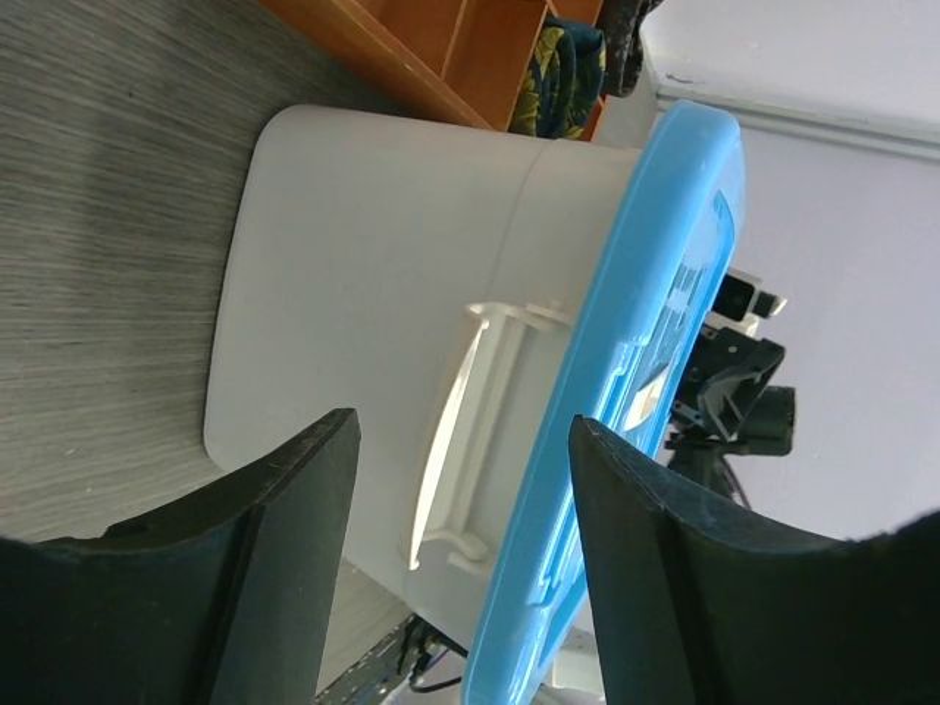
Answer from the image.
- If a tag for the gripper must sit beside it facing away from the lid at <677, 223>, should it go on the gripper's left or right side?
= left
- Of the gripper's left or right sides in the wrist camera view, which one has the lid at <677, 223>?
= right
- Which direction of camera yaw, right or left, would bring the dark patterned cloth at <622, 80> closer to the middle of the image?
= right
